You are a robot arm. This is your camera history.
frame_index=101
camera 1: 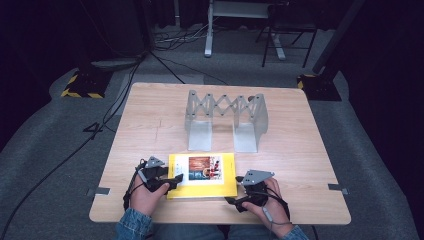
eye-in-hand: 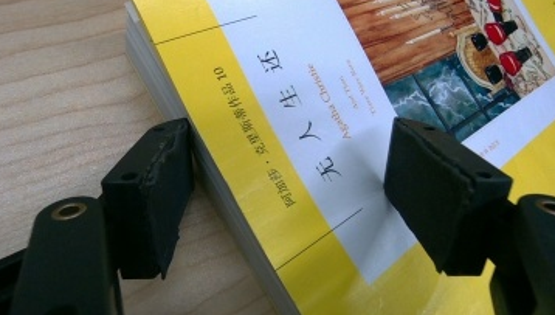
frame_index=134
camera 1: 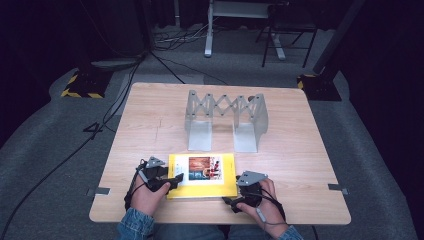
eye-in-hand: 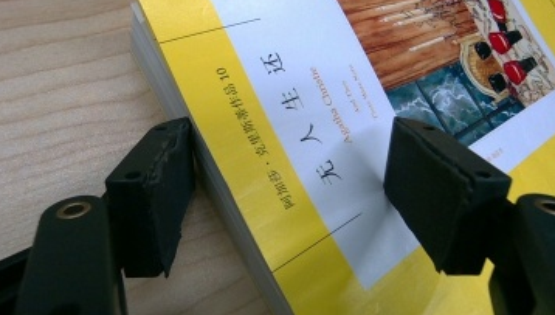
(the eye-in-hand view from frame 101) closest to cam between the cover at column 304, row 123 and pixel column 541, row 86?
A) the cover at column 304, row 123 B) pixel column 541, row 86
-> A
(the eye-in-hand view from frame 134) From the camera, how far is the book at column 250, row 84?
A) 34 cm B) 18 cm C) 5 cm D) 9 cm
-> D
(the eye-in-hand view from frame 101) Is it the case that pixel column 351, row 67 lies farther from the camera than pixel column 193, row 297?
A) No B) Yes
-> B
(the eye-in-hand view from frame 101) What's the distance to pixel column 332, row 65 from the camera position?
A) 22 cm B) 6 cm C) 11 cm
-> C
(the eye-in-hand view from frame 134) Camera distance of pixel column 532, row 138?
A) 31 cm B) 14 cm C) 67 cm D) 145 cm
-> B
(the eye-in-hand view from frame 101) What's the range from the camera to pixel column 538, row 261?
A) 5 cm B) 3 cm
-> A
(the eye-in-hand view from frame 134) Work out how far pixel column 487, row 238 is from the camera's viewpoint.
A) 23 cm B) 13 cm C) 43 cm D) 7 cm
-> D
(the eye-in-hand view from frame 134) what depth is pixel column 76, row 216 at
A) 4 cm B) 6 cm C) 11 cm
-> B
